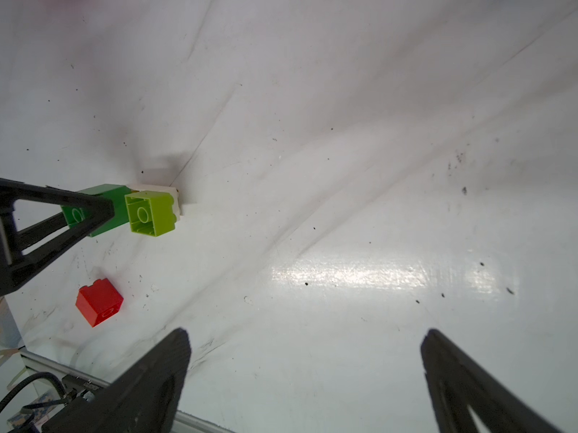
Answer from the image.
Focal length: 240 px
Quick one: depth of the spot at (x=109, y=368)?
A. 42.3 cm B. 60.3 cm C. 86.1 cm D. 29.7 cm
A

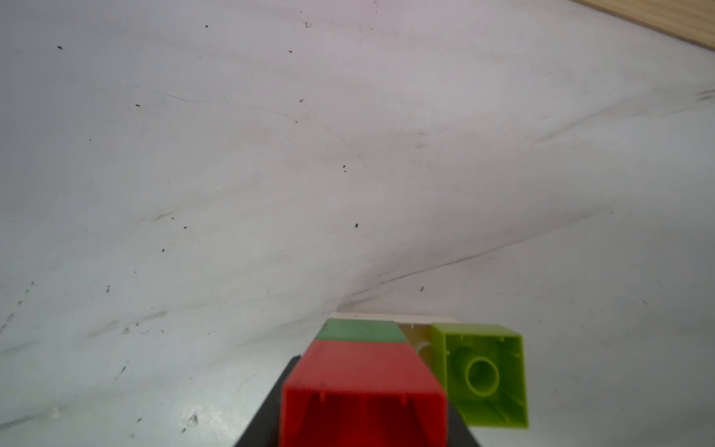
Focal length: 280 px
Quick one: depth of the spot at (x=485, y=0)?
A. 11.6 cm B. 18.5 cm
B

